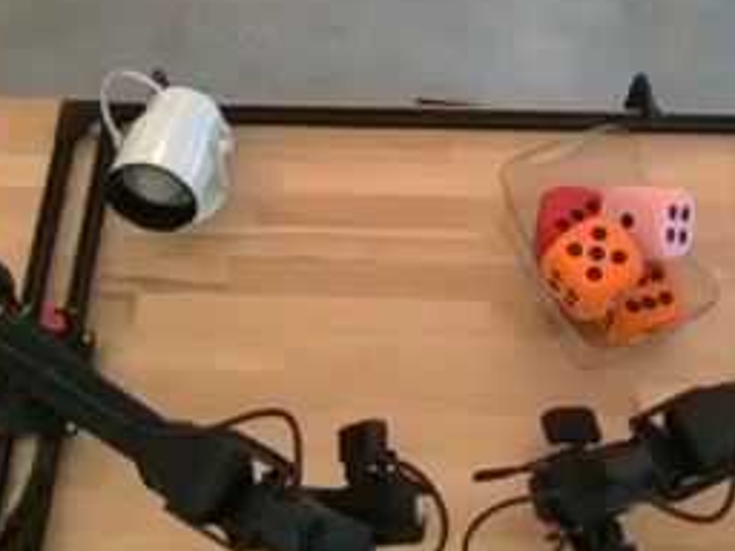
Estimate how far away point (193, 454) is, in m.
0.706
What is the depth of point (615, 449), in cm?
82.0
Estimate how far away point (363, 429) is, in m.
0.827
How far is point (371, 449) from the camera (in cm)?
81.7
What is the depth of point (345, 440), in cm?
84.6
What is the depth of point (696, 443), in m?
0.790
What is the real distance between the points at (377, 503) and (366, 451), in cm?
7.0
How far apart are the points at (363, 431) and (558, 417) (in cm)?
23.3
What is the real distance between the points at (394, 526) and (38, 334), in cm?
31.2
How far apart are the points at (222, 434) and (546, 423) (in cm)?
37.2
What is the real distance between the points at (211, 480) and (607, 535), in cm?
41.2
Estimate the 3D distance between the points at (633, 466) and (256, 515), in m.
0.325
